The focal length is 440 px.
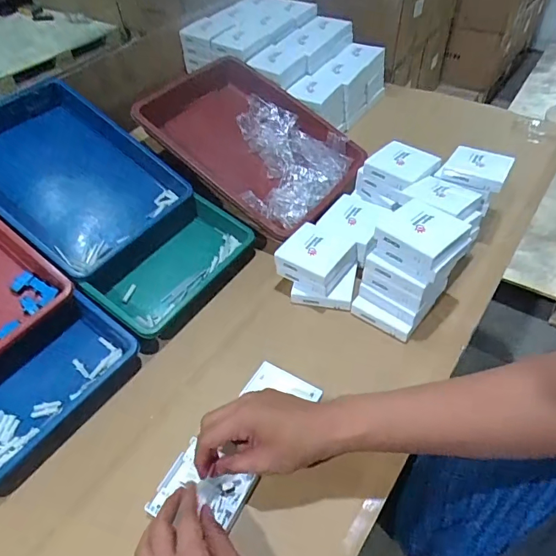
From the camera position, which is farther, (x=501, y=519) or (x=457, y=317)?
(x=457, y=317)

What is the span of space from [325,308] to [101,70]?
1.901 ft

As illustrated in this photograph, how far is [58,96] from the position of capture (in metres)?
0.685

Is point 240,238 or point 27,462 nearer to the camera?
point 27,462

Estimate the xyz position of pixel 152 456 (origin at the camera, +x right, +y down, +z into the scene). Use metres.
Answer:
(-0.166, 0.236, 0.584)

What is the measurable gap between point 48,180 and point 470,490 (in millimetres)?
683

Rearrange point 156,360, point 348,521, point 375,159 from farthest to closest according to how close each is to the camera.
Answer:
point 375,159 > point 156,360 > point 348,521

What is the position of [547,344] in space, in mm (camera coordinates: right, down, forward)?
(853, 210, 1394)

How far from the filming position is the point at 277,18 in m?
0.873

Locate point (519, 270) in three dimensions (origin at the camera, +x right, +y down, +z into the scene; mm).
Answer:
(805, -27, 1469)

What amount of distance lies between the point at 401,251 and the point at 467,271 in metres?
0.176

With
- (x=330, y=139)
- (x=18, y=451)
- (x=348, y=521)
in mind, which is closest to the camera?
(x=348, y=521)

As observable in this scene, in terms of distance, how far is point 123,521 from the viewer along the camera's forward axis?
55.8 centimetres

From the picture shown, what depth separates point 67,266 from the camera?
1.972 ft

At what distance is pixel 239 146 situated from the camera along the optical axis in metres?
0.782

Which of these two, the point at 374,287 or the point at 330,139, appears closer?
the point at 374,287

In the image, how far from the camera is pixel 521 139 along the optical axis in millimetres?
884

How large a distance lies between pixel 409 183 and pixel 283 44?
15.61 inches

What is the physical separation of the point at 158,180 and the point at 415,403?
0.531 m

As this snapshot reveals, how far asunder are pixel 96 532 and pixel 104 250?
14.62 inches

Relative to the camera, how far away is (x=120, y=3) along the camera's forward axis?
2.425m

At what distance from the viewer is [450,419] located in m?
0.404

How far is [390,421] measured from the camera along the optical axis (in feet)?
1.350
